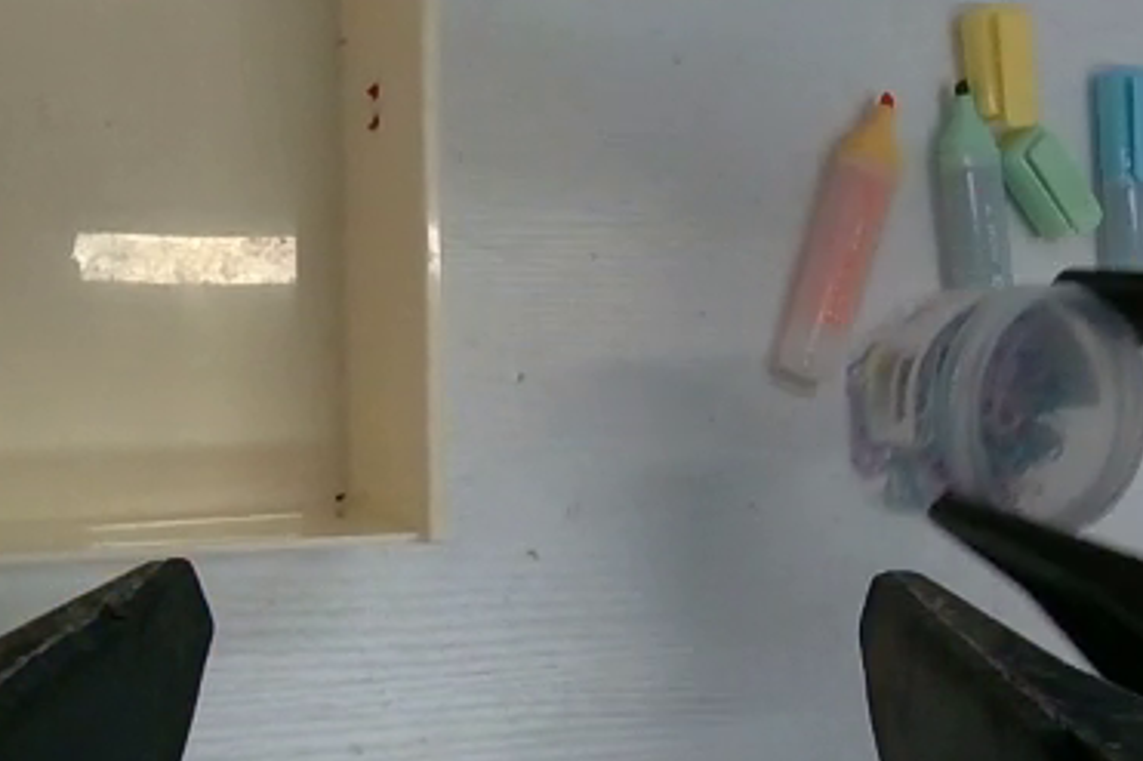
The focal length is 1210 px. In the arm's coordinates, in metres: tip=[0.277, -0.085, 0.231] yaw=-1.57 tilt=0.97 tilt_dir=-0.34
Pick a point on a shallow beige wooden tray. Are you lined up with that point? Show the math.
Shallow beige wooden tray: at (23, 217)
Spot straight below the gripper: (237, 521)
Offset right in the picture: about -0.056 m
Offset up in the picture: about 0.081 m
Picture right, in the arm's axes = (cos(yaw), sin(yaw)) = (cos(-1.57), sin(-1.57)) = (0.001, -1.000)
Picture up, in the arm's axes = (-sin(yaw), cos(yaw)) = (1.000, 0.001)
Move = offset right * picture right + offset up * picture up = -0.056 * (0.001, -1.000) + 0.081 * (1.000, 0.001) = (0.081, 0.056) m
Target = tip + move = (0.277, -0.085) + (0.081, 0.056) = (0.358, -0.029) m
Length of the move = sqrt(0.081^2 + 0.056^2) = 0.098 m
Lined up (within 0.02 m)? 0.098 >= 0.02, so no
